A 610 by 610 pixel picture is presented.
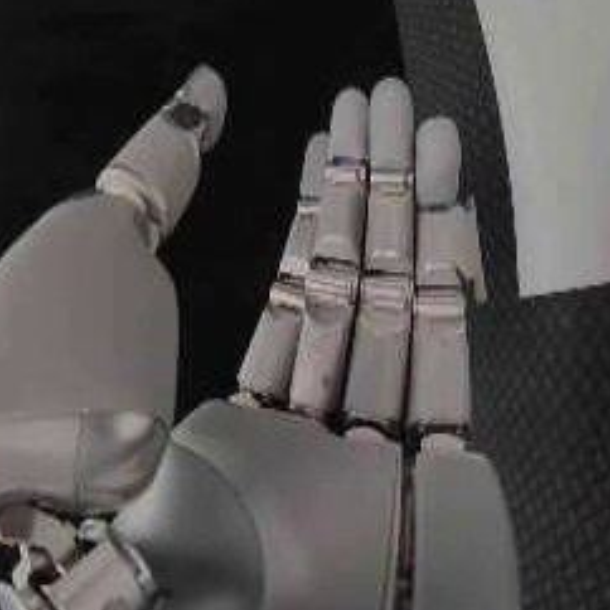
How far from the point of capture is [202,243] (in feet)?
2.02

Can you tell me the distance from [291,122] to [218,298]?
32.5 centimetres

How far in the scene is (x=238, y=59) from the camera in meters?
0.65

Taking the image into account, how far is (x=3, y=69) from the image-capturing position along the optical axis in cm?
56.9

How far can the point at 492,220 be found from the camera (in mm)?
197

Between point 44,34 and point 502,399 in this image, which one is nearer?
point 502,399

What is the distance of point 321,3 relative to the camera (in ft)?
2.24

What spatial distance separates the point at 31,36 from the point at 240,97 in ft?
2.05

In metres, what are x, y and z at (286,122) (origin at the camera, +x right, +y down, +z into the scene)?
(-0.032, -0.298, 0.662)

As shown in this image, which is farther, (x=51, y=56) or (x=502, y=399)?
(x=51, y=56)

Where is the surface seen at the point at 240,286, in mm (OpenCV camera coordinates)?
(-113, -26, 600)

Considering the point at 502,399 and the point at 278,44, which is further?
the point at 278,44

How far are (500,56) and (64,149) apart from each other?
0.79 metres

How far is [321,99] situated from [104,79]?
1.647ft

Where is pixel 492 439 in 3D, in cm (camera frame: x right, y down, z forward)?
(11.7, 6.9, 19.9)

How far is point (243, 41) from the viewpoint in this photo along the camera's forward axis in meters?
0.66

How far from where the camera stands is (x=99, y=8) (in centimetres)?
61.0

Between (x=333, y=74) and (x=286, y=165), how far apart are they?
0.708ft

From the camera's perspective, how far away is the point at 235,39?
0.65 meters

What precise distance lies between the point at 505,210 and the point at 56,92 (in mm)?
883

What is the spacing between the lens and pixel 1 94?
0.57 meters
